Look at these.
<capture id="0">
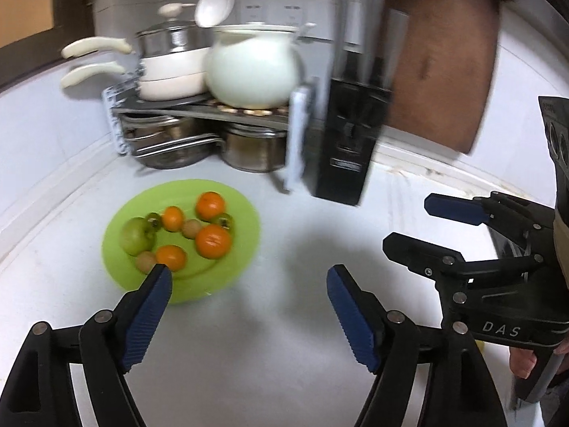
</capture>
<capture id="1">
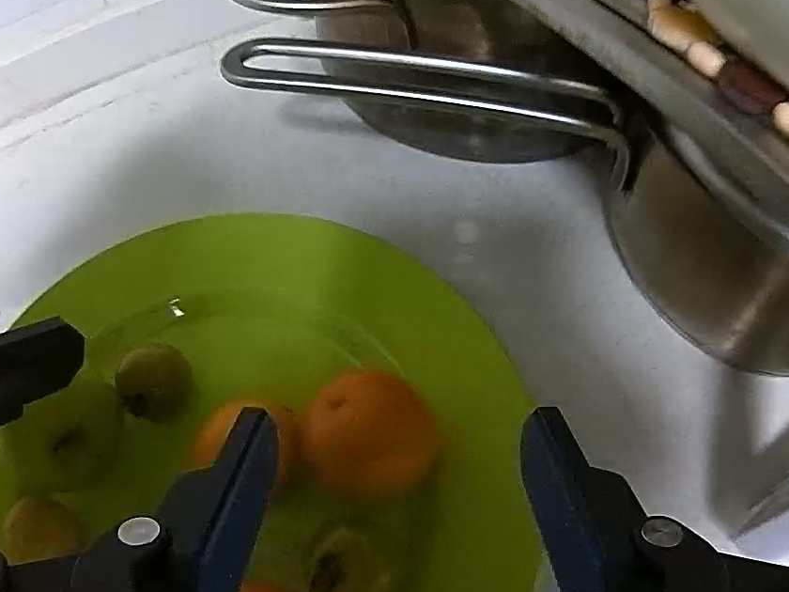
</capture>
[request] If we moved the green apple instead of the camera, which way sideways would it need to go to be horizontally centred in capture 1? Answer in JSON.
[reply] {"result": "right"}
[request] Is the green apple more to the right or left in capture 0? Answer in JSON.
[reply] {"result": "left"}
